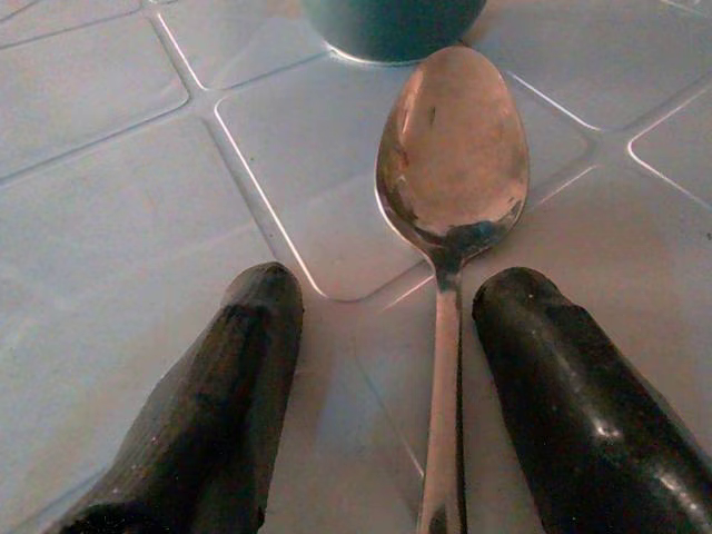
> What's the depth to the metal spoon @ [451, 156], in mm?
118 mm
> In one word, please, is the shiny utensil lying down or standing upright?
Lying
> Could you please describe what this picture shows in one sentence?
A metal spoon lies on a pale surface with a tile-like pattern, with two dark gripper fingers on either side of its handle and the base of a teal object at the top.
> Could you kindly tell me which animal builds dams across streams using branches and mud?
The beaver
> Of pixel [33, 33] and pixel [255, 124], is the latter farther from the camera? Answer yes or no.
No
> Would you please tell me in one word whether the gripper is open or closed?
Open
